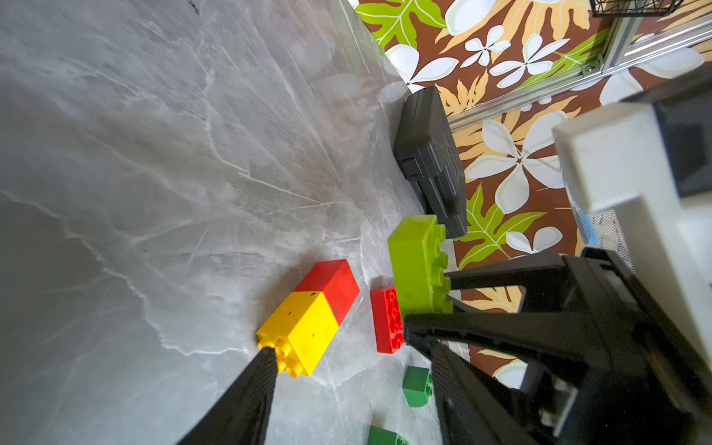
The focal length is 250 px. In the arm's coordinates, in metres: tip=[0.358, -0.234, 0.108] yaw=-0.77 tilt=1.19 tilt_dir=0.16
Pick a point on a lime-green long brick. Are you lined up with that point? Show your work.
Lime-green long brick: pixel (419, 261)
Spot straight below the gripper: (219, 349)
Offset right in the picture ≈ 0.032 m
Offset up in the picture ≈ 0.040 m
Picture right, in the arm's axes = (cos(yaw), sin(yaw)) = (cos(-0.77), sin(-0.77)) = (0.718, -0.696)
Picture up, in the arm's axes = (-sin(yaw), cos(yaw)) = (0.696, 0.718)
Move = offset right × picture right + offset up × picture up = 0.032 × (0.718, -0.696) + 0.040 × (0.696, 0.718) = (0.051, 0.006) m
Goal = tip + move = (0.358, -0.234) + (0.051, 0.006) = (0.409, -0.228) m
Length of the move = √(0.051² + 0.006²) = 0.051 m
Lined up (within 0.02 m)? 0.051 ≥ 0.02, so no
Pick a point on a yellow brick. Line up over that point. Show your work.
Yellow brick: pixel (300, 329)
Spot straight below the gripper: (219, 349)
Offset right in the picture ≈ 0.033 m
Offset up in the picture ≈ 0.010 m
Picture right, in the arm's axes = (cos(yaw), sin(yaw)) = (cos(-0.77), sin(-0.77)) = (0.718, -0.696)
Picture up, in the arm's axes = (-sin(yaw), cos(yaw)) = (0.696, 0.718)
Move = offset right × picture right + offset up × picture up = 0.033 × (0.718, -0.696) + 0.010 × (0.696, 0.718) = (0.031, -0.016) m
Goal = tip + move = (0.358, -0.234) + (0.031, -0.016) = (0.389, -0.250) m
Length of the move = √(0.031² + (-0.016)²) = 0.035 m
Lined up already (within 0.02 m)? 0.035 ≥ 0.02, so no
